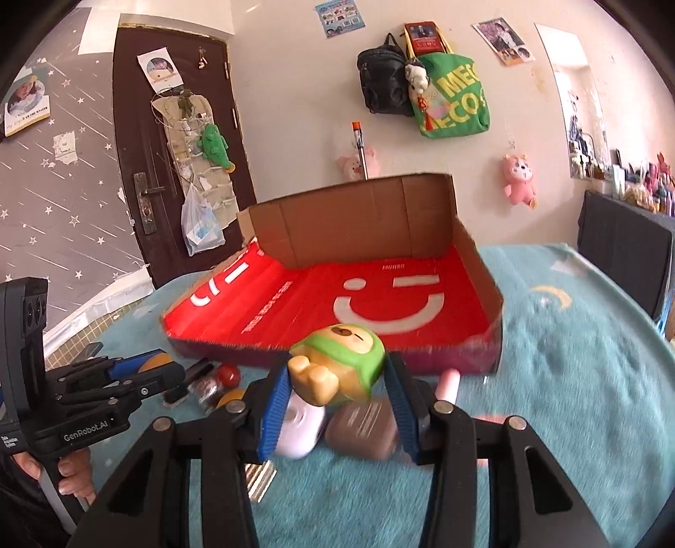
Find the true width of the green-and-yellow toy at pixel (336, 364). (Unit: cm)
=> Approx. 4.1 centimetres.
Estimate how far the black backpack at pixel (383, 92) lies from the green-and-yellow toy at pixel (336, 364) in the physical scene. (Unit: cm)
=> Approx. 109.6 centimetres.
Tell which is farther away: the green-and-yellow toy at pixel (336, 364) or the black backpack.
=> The black backpack.
